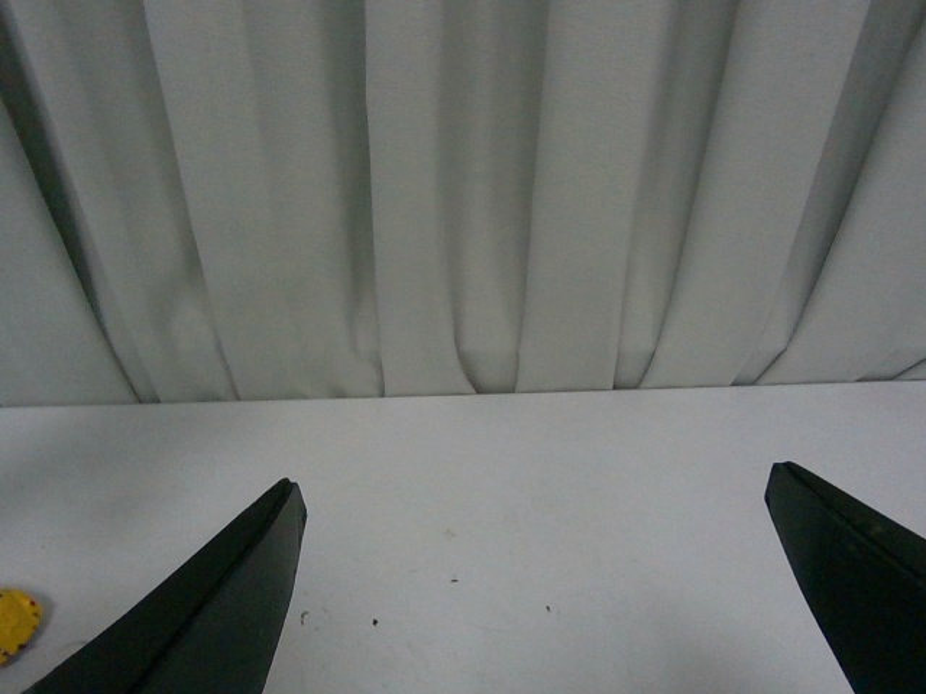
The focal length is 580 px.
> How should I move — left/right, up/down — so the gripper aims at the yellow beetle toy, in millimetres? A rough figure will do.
left 279 millimetres / down 247 millimetres
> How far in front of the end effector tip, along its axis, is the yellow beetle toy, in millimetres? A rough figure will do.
146 millimetres
